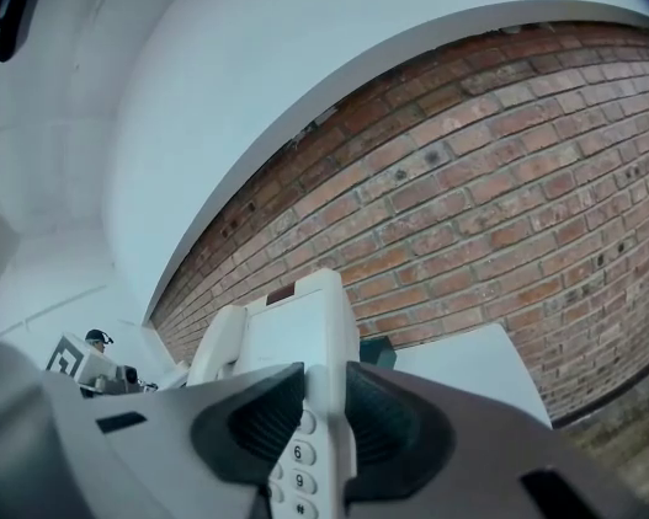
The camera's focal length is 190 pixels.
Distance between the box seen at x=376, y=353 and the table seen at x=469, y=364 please about 231 mm
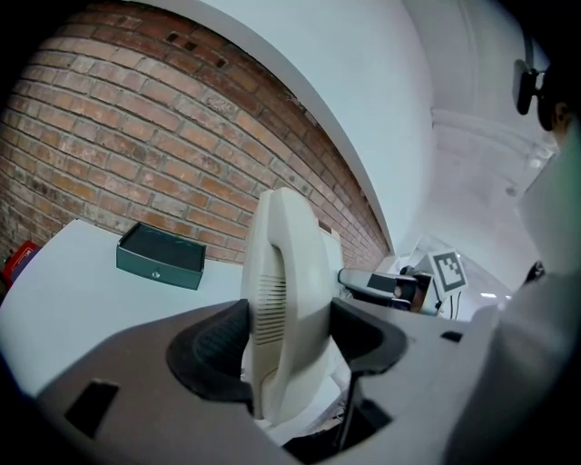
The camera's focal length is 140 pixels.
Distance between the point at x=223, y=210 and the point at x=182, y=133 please about 279 mm
